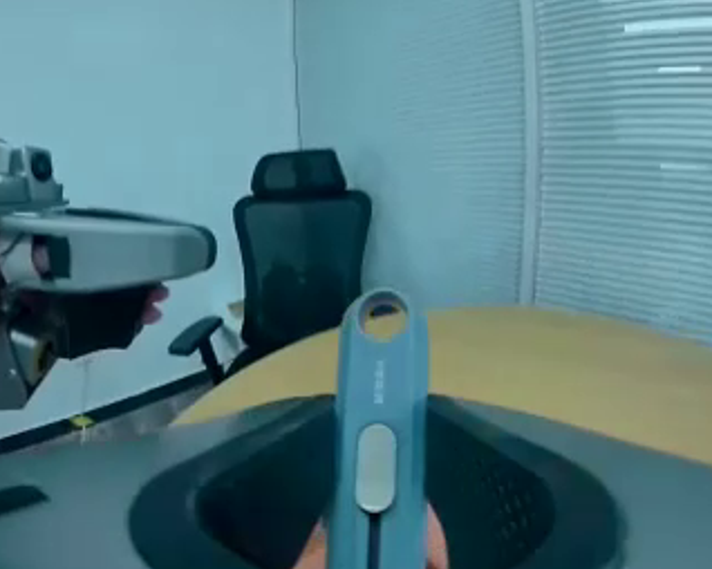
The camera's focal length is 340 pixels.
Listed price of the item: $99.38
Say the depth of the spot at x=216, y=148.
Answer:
The depth is 142cm.
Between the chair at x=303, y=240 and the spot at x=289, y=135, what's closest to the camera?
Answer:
The chair at x=303, y=240 sits closer.
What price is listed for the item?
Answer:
$99.38
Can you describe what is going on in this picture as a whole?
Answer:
A blue tool with a pale slider and a hole at its end is held upright in the foreground, with fingertips partly visible behind it. Beyond it are a wooden-topped table and a dark office chair with a headrest, near a wall and windows with blinds. On the left, a hand is partly visible with a grey mechanical device.
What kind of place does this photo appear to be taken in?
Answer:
An office or meeting room
